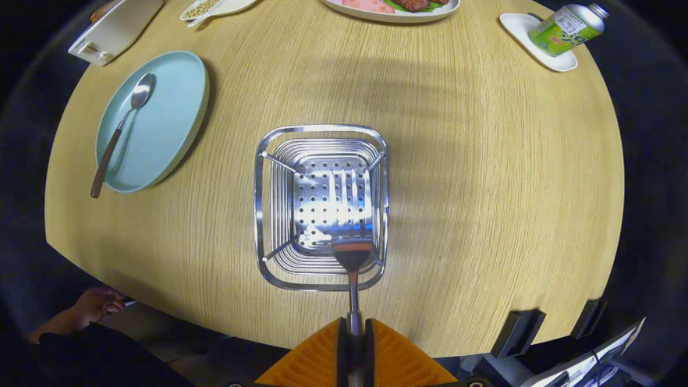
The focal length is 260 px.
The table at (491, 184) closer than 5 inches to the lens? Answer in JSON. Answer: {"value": false}
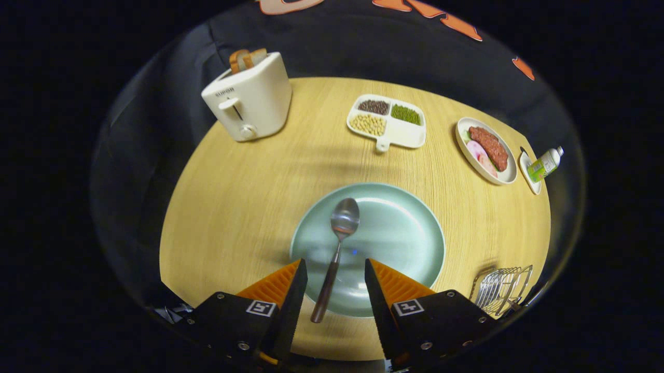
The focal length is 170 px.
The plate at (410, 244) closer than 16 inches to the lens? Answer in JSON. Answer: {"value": true}
